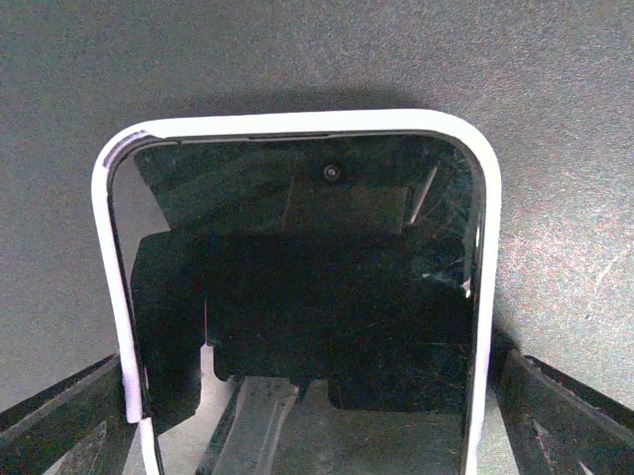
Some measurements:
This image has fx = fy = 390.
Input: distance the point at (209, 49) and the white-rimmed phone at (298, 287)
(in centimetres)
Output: Around 5.0 cm, point to point.
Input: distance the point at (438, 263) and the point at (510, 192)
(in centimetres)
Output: Around 2.2 cm, point to point.
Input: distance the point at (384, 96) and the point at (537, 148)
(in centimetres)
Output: Around 3.3 cm, point to point.
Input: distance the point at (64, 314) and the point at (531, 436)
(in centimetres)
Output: Around 10.7 cm, point to point.
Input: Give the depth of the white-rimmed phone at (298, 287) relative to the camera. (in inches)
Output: 3.3 in from the camera.
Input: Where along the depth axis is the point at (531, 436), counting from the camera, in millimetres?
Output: The depth is 81 mm.
